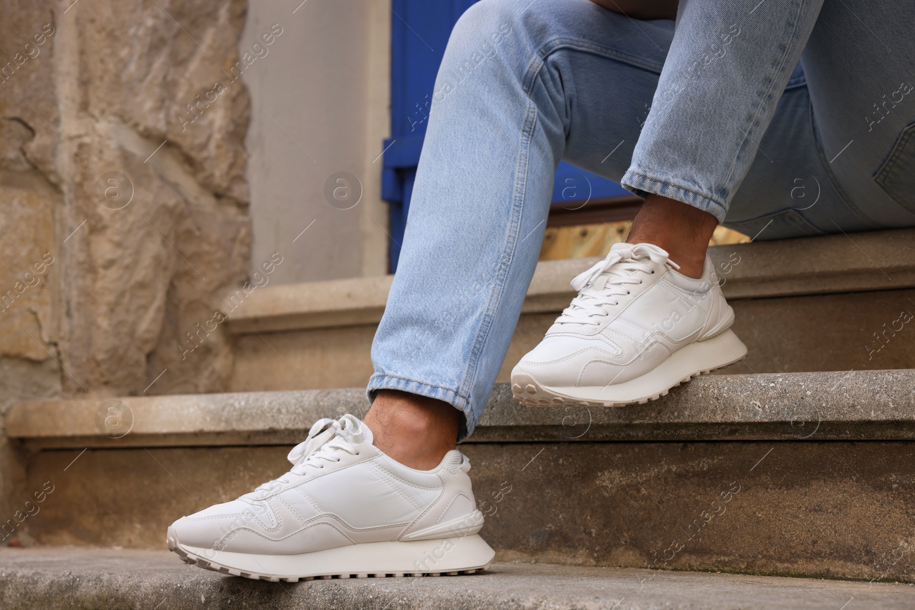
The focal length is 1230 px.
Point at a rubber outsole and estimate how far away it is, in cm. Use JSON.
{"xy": [295, 579], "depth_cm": 108.6}
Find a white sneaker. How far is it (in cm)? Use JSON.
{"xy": [342, 517], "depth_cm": 110.5}
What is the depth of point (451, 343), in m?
1.140
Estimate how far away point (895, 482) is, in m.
1.117
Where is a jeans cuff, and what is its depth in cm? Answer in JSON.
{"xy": [428, 393], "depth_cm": 112.2}
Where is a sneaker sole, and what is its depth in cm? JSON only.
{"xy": [347, 559], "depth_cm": 110.9}
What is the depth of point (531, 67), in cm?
125.6
